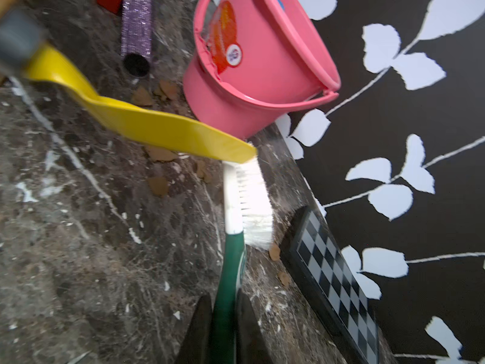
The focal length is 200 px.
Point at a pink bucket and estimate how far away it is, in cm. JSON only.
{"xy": [264, 66], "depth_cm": 24.4}
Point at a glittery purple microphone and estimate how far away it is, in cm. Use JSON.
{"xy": [139, 55], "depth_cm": 26.3}
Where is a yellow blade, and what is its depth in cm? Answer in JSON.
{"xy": [173, 132], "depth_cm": 7.8}
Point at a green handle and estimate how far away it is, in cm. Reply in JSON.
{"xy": [222, 340], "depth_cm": 7.5}
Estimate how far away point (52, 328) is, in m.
0.147
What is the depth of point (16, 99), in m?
0.184
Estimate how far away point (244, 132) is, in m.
0.346
